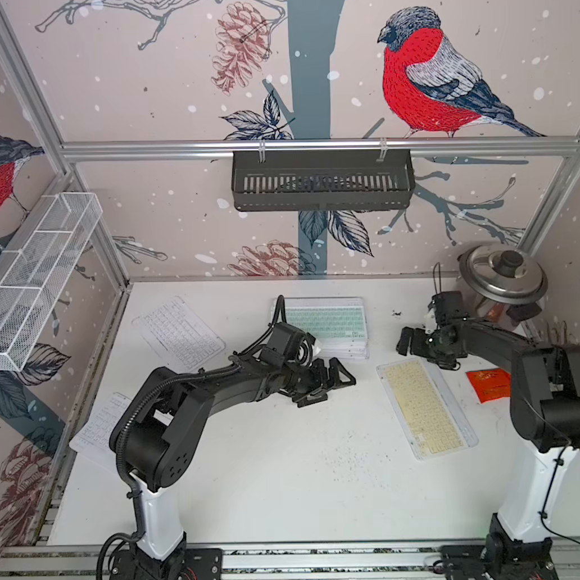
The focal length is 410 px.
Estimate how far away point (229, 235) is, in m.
1.18
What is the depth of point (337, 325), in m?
1.08
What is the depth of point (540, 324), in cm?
112.7
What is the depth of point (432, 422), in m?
0.94
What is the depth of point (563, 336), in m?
1.03
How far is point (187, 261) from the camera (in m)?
1.23
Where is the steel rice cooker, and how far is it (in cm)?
(499, 276), 96.6 cm
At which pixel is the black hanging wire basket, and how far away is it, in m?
(299, 185), 1.067 m
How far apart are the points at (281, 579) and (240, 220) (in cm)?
84.4
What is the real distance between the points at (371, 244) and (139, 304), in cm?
69.9
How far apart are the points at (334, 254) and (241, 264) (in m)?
0.28
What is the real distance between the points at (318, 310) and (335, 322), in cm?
6.6
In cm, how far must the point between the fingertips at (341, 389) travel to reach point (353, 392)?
9.1
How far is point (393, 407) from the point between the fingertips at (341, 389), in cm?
15.3
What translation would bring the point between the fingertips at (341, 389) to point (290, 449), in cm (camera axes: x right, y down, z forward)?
-11.2, 13.2, -0.7
